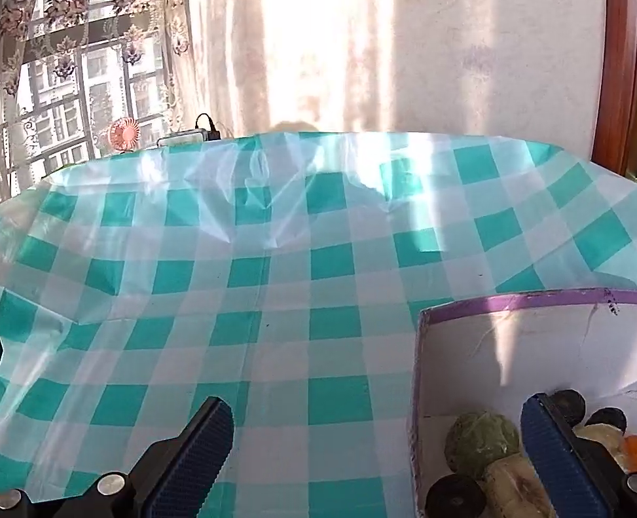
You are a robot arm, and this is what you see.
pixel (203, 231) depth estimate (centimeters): 58
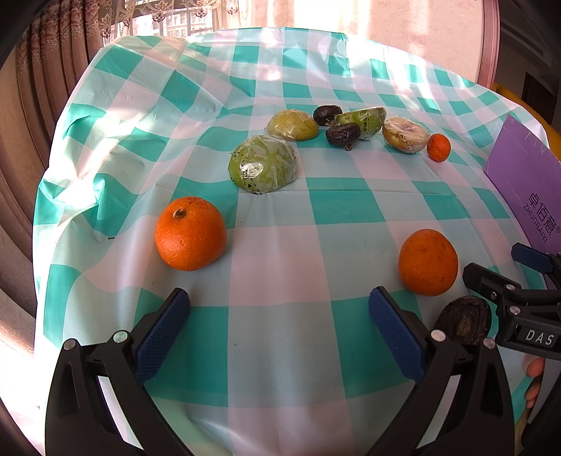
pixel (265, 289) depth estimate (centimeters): 12
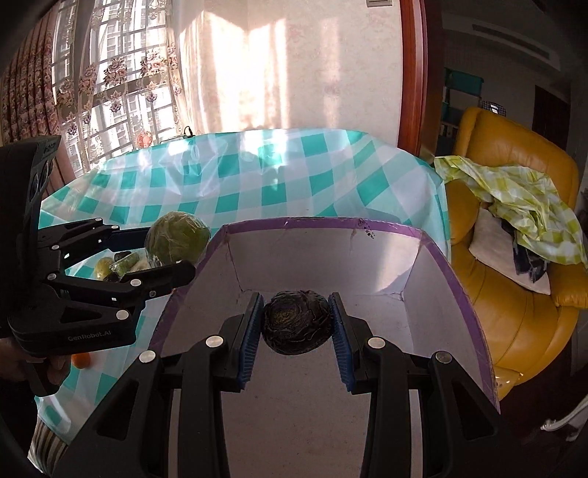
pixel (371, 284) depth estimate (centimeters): 31
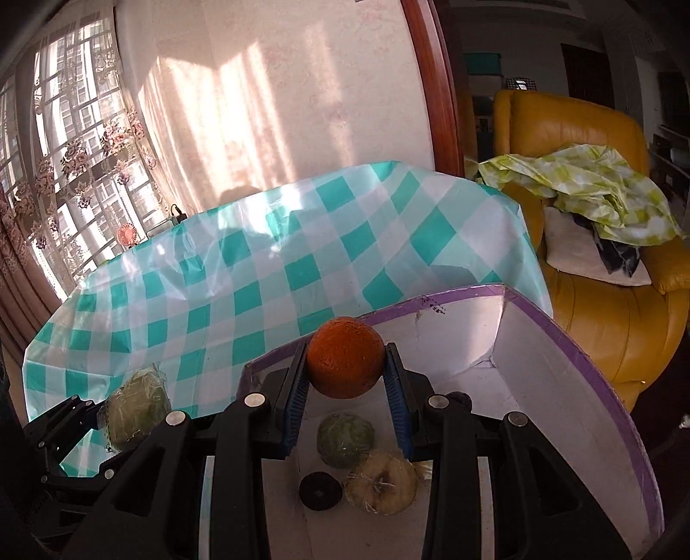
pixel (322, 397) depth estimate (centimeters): 25
